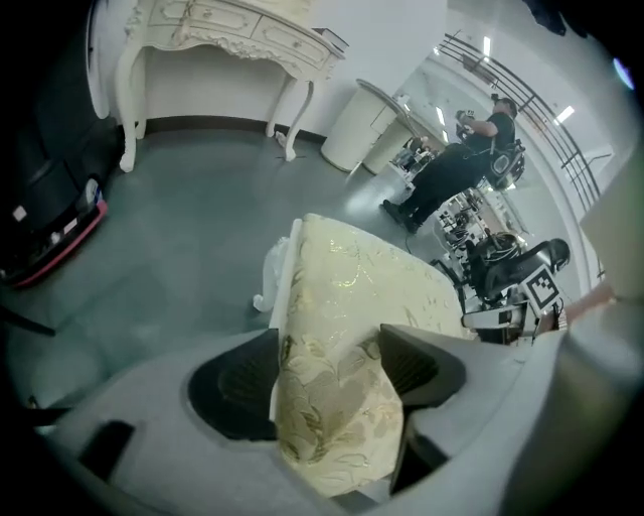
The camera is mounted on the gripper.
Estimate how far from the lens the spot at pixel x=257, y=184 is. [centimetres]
About 71.2 cm
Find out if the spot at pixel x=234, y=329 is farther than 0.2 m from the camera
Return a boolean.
True
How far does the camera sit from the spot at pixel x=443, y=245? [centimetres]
About 210.5 cm
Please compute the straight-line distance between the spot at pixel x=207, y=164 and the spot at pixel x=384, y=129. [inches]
About 54.1 in
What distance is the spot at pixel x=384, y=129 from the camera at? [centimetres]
About 105.2 cm
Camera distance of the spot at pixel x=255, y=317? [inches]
About 16.7 in
